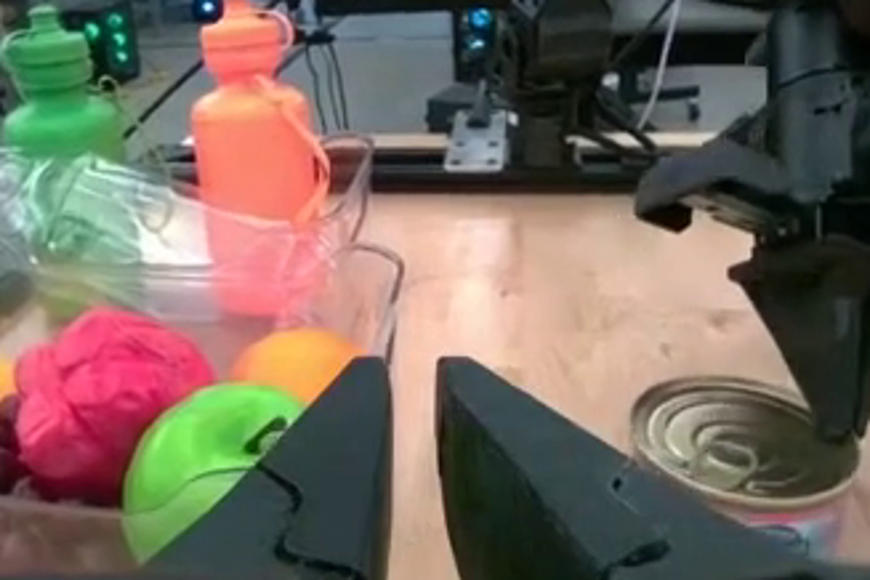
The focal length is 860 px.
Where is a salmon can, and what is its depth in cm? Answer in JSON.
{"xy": [725, 435], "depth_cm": 35.2}
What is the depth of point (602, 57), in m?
0.707
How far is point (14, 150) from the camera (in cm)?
52.1
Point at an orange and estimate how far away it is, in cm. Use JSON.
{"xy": [299, 357], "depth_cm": 37.4}
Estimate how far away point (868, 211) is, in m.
0.341
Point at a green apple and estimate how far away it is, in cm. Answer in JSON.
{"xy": [208, 437], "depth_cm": 29.9}
